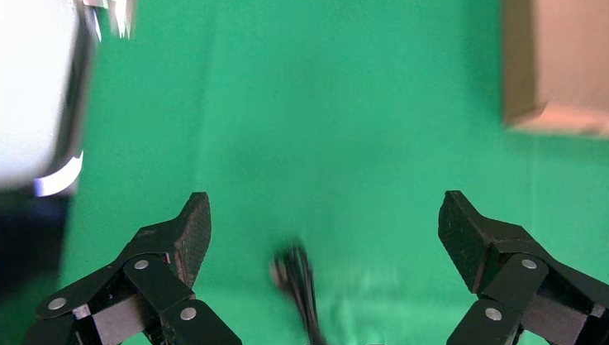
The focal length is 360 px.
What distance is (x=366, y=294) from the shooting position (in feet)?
1.072

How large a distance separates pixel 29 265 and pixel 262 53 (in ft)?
0.872

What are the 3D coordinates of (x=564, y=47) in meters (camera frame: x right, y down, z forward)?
(0.276, -0.132, 0.383)

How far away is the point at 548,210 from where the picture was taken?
367 millimetres

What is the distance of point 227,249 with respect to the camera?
0.312 meters

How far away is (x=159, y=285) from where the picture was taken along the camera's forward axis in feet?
0.298

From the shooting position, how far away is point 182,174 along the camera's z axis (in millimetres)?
313

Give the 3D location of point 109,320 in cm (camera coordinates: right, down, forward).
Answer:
(-5.0, 3.8, 9.1)

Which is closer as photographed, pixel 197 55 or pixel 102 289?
pixel 102 289

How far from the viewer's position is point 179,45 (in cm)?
32.5

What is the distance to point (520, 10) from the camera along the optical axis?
0.354 m

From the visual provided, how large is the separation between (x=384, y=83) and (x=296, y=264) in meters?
0.192

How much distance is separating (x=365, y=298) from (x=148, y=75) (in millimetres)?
278

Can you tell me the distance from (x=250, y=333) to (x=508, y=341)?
0.270m

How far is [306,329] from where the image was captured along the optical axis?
12.36 inches

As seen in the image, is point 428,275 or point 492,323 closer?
point 492,323

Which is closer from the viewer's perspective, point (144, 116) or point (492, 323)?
point (492, 323)

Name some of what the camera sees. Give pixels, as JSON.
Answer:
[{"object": "thin dark cable", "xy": [302, 285]}]
